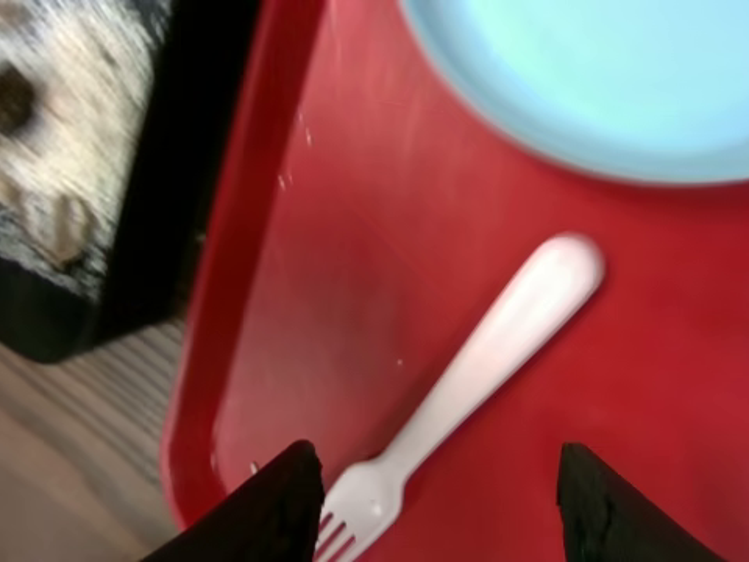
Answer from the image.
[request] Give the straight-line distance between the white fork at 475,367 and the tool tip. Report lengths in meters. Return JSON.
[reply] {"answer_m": 0.079}
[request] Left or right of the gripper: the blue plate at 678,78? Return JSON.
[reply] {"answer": "right"}
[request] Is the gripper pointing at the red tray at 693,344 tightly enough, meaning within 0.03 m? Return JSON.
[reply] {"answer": false}
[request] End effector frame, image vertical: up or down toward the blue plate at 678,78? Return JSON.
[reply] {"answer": "up"}
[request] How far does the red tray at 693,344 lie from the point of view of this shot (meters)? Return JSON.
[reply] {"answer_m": 0.161}
